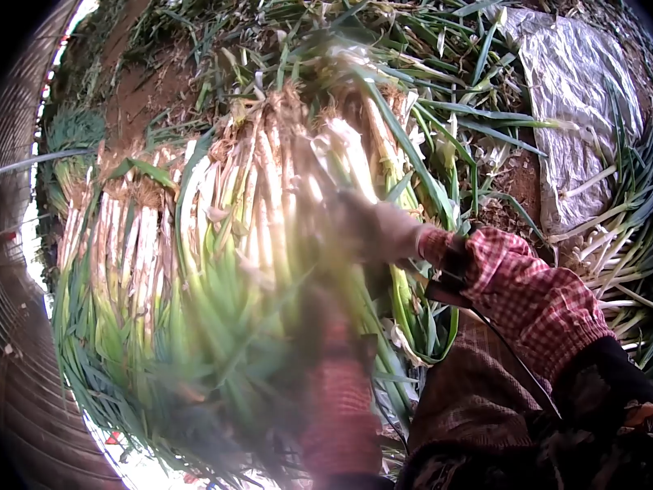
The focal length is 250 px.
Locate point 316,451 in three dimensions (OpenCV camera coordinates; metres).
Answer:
(-0.021, 0.289, 0.266)

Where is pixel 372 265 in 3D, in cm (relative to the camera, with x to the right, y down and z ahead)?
(9.2, 4.1, 50.1)

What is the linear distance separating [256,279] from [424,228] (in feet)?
1.059

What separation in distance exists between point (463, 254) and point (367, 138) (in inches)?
15.27

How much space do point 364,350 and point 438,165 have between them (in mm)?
687

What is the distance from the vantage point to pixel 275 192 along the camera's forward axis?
1.584ft

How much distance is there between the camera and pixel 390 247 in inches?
13.38

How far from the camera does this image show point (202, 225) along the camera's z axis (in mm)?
489

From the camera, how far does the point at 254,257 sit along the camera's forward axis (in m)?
0.482

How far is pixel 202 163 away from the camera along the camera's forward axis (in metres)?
0.493

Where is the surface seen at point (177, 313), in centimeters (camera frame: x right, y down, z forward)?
(-33.7, 14.6, 47.8)

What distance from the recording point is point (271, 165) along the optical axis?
480 millimetres

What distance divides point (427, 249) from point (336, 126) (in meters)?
0.299

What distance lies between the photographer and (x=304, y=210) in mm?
517

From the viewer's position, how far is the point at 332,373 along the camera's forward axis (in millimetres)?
320

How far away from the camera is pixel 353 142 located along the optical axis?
446mm

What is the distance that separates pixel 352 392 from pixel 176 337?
1.346 feet

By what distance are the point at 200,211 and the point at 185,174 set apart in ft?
0.335
